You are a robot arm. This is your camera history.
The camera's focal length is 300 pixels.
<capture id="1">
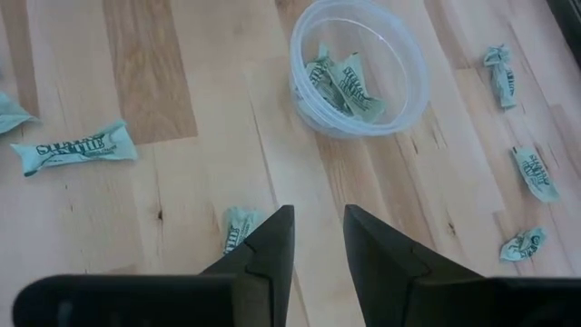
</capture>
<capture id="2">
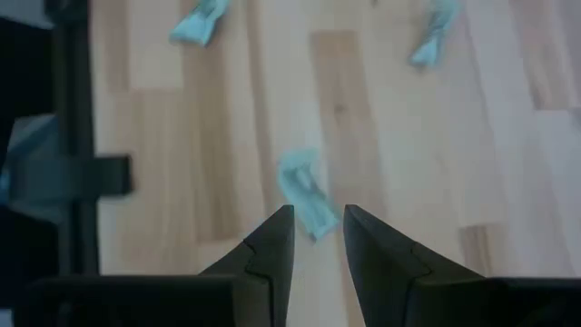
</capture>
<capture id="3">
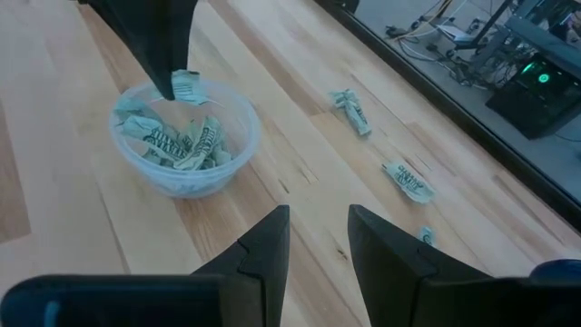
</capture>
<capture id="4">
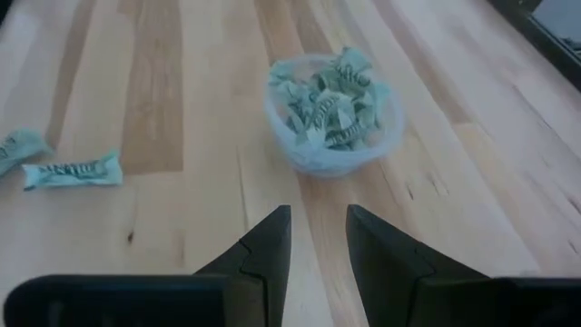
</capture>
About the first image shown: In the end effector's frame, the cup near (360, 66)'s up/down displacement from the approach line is 47 millimeters up.
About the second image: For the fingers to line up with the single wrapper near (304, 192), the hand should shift 3 millimeters to the left.
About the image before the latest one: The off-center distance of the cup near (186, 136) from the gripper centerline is 96 millimeters to the left.
